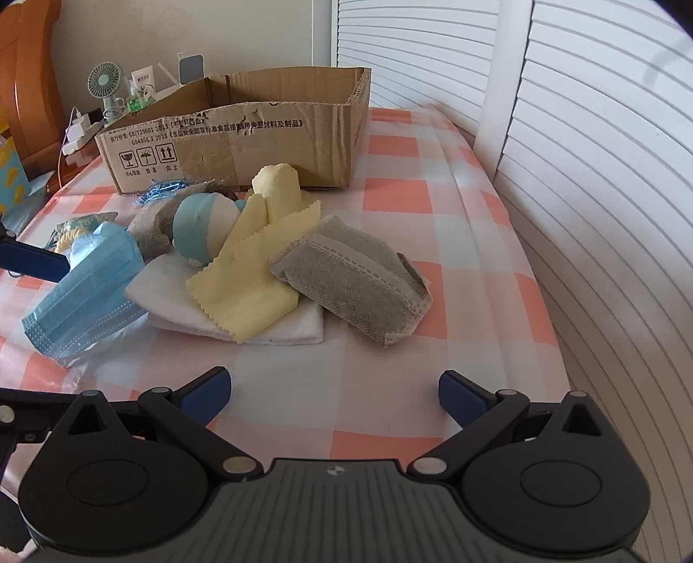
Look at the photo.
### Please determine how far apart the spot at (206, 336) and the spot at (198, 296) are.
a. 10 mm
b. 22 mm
b

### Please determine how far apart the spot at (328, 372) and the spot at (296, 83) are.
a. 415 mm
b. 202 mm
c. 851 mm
a

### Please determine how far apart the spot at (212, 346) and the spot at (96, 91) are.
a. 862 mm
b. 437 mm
a

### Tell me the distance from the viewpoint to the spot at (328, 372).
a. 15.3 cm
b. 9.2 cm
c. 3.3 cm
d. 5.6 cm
a

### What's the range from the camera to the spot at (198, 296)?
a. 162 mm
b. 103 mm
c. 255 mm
a

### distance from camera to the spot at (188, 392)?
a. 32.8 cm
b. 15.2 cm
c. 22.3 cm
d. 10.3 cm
d

